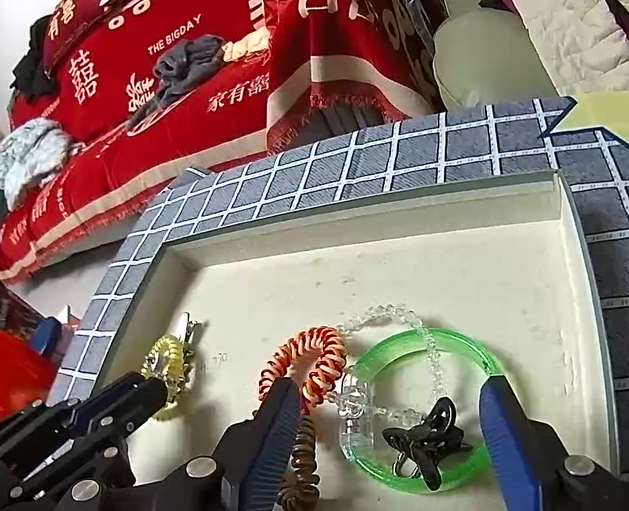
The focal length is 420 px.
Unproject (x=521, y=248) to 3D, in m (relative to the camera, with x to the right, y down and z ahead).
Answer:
(0.109, -0.005, 0.201)

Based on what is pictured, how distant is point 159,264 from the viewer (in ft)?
1.023

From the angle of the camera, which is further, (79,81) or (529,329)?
(79,81)

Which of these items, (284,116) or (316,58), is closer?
(316,58)

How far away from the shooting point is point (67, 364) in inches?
13.35

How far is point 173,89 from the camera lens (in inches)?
47.13

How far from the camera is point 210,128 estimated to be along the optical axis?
1.014 m

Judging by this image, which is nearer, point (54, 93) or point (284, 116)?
point (284, 116)

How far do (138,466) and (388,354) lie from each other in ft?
0.581

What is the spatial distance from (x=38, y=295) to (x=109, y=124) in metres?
1.072

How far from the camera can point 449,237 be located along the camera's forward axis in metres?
0.229

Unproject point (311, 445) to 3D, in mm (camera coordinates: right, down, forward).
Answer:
(-3, 79, 162)

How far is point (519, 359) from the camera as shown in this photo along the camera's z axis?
0.163 meters

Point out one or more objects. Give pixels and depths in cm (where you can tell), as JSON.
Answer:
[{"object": "yellow star", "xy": [620, 113], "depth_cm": 23.0}, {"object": "green bangle", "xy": [418, 409]}]

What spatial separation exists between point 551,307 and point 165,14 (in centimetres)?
172.7

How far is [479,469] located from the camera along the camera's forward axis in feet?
0.435

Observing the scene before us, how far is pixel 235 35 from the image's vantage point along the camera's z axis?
1309mm

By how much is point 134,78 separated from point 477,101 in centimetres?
160.2
